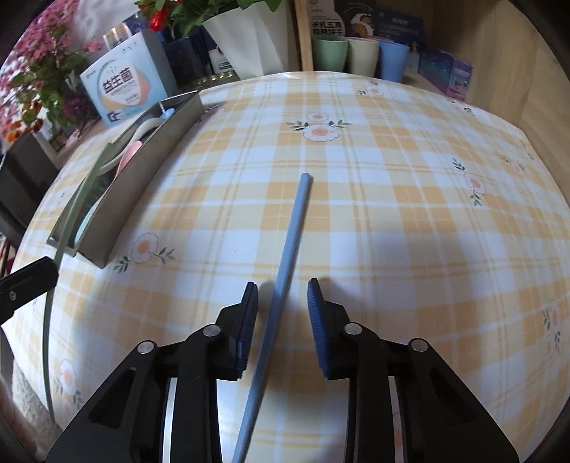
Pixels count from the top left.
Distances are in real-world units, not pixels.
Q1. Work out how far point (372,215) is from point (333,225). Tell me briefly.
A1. Straight line: 1.2 inches.

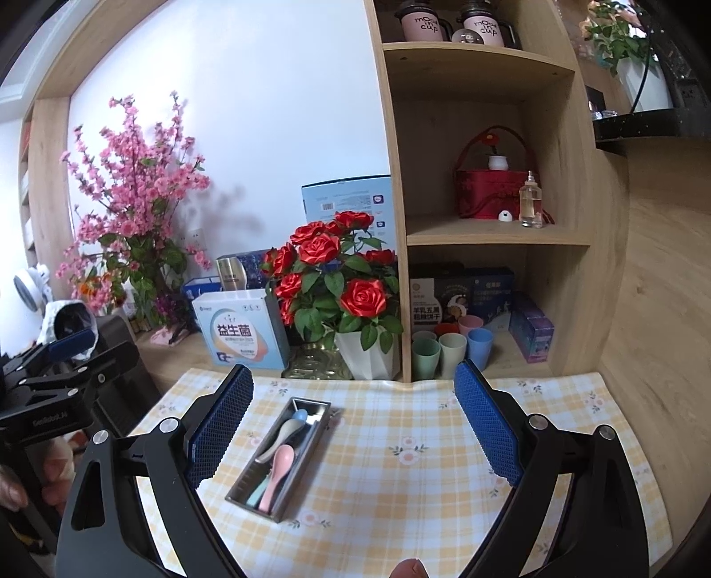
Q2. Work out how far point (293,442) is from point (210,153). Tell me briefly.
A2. Straight line: 39.5 inches.

